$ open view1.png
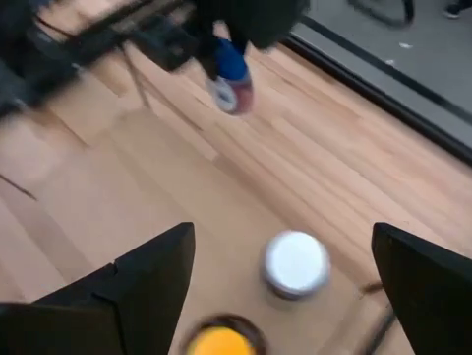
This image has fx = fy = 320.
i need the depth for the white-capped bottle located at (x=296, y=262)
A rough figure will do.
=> Roughly 266mm.
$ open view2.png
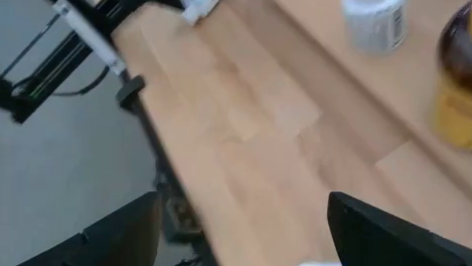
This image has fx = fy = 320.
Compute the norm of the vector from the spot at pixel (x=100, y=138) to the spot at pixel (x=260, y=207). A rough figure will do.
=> Somewhere around 1696mm.
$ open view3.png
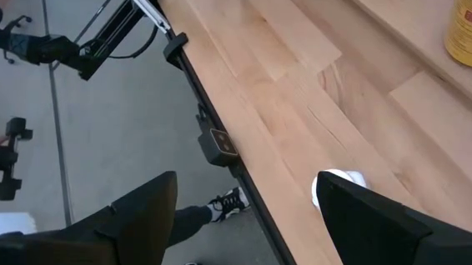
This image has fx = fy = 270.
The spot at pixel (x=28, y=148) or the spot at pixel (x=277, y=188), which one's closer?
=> The spot at pixel (x=277, y=188) is closest.
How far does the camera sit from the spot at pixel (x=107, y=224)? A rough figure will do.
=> 62mm from the camera.
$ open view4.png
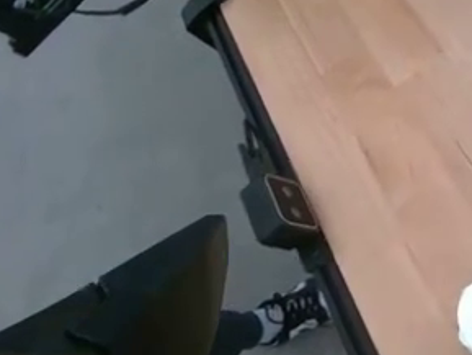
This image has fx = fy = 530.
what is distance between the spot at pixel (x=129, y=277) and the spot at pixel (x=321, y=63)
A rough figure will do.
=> They're about 382mm apart.
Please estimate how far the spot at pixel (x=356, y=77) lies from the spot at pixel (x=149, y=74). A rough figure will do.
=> Best guess: 1660mm.
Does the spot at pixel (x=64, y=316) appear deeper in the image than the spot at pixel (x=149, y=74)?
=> no
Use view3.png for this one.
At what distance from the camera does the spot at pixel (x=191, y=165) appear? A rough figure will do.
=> Roughly 1551mm.
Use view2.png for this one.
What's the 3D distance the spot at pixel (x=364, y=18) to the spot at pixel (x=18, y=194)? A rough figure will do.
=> Approximately 2387mm.
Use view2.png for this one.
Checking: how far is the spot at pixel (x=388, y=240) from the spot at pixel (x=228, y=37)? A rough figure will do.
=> Approximately 435mm.
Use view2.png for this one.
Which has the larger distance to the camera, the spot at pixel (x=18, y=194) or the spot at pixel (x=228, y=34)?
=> I think the spot at pixel (x=18, y=194).
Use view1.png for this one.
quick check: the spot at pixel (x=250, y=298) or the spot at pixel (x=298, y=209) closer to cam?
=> The spot at pixel (x=250, y=298) is the nearer one.
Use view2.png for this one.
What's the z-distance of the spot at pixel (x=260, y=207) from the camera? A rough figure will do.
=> About 368mm.
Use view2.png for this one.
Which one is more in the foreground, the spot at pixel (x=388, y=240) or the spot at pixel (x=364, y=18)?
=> That's the spot at pixel (x=388, y=240).
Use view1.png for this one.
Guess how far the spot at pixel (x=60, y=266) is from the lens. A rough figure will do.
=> 435mm, roughly.
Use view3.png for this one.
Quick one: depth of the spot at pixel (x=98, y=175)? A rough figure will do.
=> 1995mm from the camera.
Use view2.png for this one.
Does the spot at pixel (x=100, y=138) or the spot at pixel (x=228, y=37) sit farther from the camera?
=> It would be the spot at pixel (x=100, y=138).
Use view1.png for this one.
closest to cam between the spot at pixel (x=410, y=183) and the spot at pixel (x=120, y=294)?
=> Looks like the spot at pixel (x=120, y=294).
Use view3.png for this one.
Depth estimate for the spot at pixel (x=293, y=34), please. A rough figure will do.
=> 405mm from the camera.
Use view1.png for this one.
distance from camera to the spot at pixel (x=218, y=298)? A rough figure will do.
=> 367mm.
